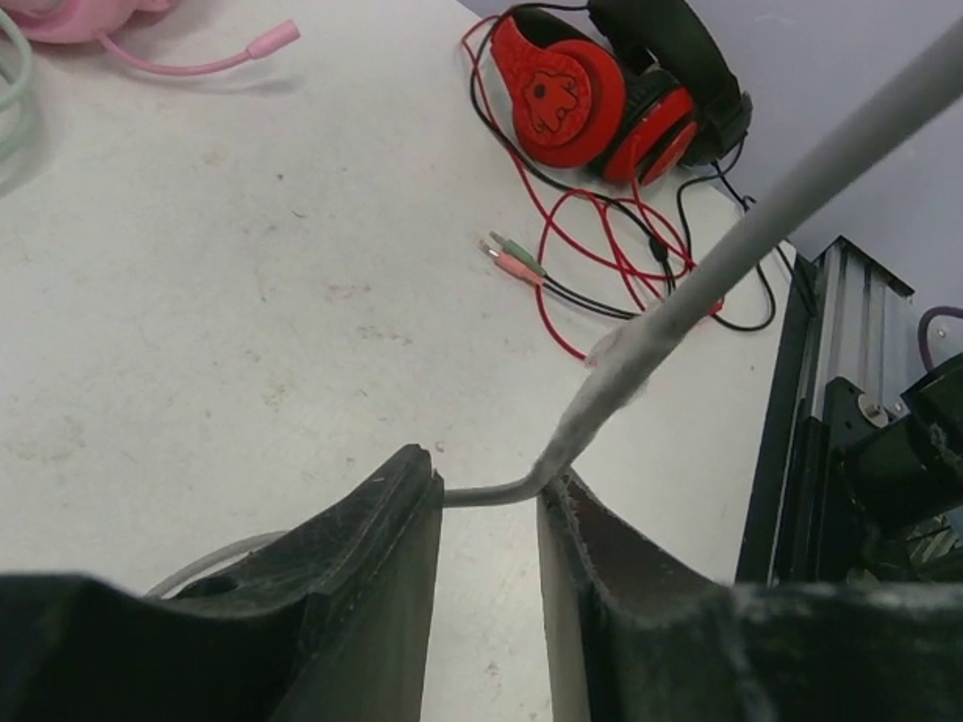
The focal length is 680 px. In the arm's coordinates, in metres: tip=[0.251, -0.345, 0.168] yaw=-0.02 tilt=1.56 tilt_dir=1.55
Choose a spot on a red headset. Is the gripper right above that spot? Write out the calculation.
Red headset: at (613, 117)
Where the gripper would land: (318, 653)
Error right in the picture ≈ 0.119 m
Error up in the picture ≈ 0.352 m
Picture right, in the arm's axes = (cos(yaw), sin(yaw)) = (cos(-0.02), sin(-0.02)) = (1.000, -0.020)
Picture up, in the arm's axes = (-sin(yaw), cos(yaw)) = (0.020, 1.000)
Move = error right × picture right + error up × picture up = 0.119 × (1.000, -0.020) + 0.352 × (0.020, 1.000) = (0.126, 0.350) m
New position = tip + move = (0.251, -0.345) + (0.126, 0.350) = (0.377, 0.005) m
Length of the move = √(0.126² + 0.350²) = 0.372 m
Lined up (within 0.02 m)? 0.372 ≥ 0.02, so no
